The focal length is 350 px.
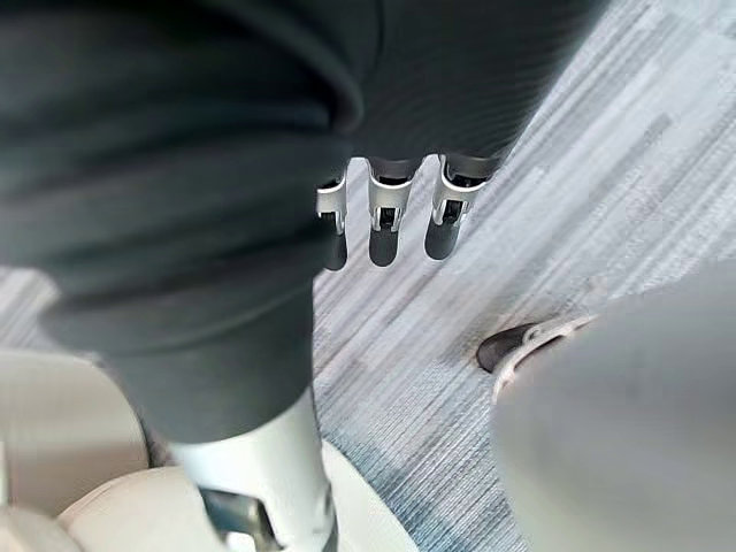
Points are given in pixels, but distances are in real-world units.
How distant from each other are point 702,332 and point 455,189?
9.1 centimetres

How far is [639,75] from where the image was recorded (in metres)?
0.56

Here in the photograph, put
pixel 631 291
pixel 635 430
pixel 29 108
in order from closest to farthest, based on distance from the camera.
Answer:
pixel 29 108 → pixel 635 430 → pixel 631 291

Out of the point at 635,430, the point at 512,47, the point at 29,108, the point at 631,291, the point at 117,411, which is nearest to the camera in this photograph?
the point at 29,108

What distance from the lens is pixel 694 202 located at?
50.3 cm

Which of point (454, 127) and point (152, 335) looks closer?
point (152, 335)

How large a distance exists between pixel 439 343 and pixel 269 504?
52.2 centimetres

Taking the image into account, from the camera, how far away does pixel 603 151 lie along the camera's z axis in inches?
21.87

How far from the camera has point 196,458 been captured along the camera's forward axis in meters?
0.06

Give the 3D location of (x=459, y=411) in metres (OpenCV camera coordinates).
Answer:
(0.154, 0.186, 0.540)

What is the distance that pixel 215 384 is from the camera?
5.8 cm

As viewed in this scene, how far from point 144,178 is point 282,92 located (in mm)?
22

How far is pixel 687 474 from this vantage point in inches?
3.60

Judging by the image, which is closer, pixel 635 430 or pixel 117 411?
pixel 635 430

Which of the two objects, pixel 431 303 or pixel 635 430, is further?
pixel 431 303

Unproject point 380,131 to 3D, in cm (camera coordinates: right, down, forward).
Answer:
(0.4, -3.6, 7.7)

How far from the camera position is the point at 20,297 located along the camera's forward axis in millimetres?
907

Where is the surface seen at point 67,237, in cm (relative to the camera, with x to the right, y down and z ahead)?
(-3.8, -0.7, 4.4)

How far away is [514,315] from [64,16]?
0.58 meters

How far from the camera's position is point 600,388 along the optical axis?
124mm

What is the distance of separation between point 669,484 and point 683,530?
1.1cm

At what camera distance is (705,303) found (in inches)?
4.39

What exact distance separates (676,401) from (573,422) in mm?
32
